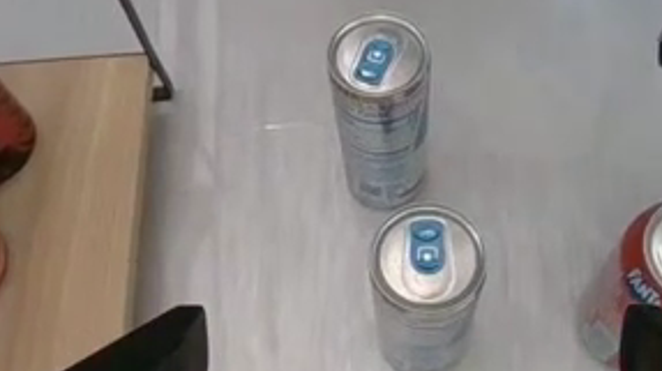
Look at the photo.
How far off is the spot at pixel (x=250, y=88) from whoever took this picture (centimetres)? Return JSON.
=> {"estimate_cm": 52.9}
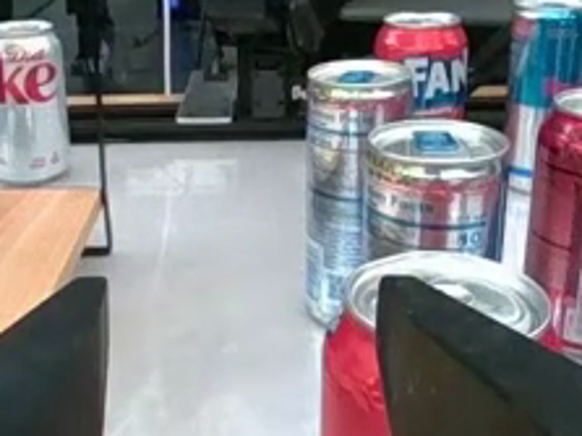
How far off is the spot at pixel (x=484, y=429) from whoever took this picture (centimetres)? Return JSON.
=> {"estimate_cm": 8.2}
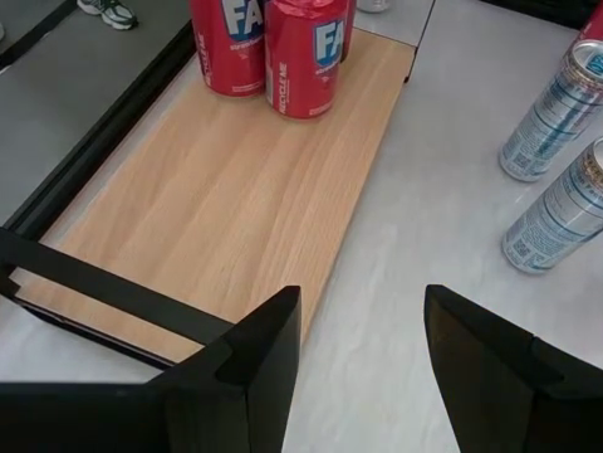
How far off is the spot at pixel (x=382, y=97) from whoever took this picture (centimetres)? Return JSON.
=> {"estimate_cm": 40.7}
